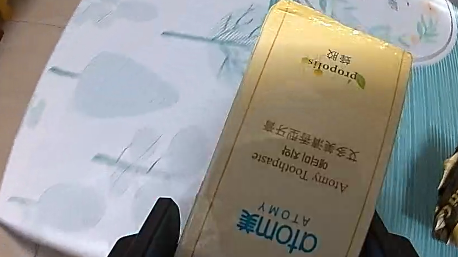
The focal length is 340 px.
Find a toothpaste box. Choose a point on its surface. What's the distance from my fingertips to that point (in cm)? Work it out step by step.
Where the fingertips would meet: at (257, 208), depth: about 13.1 cm
Toothpaste box: at (279, 220), depth: about 8.8 cm
Forward = object depth - fingertip depth = 8.8 - 13.1 = -4.3 cm
Right of the fingertips: about 0.6 cm
Down from the fingertips: about -0.8 cm
Distance = sqrt(forward^2 + right^2 + down^2) = sqrt((-4.3)^2 + 0.6^2 + (-0.8)^2) = 4.4 cm
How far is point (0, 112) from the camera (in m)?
0.88
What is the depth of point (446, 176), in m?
0.17
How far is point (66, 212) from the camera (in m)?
0.21
